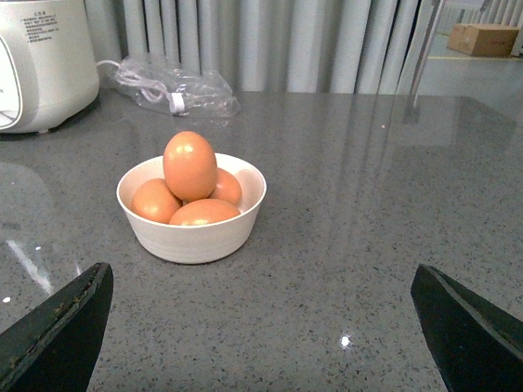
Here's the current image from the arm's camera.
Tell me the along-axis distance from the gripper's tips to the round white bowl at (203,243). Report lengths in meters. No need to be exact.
Estimated 0.13 meters.

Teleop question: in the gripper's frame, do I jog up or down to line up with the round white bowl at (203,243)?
The gripper should go down.

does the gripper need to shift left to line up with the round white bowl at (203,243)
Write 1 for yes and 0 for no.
1

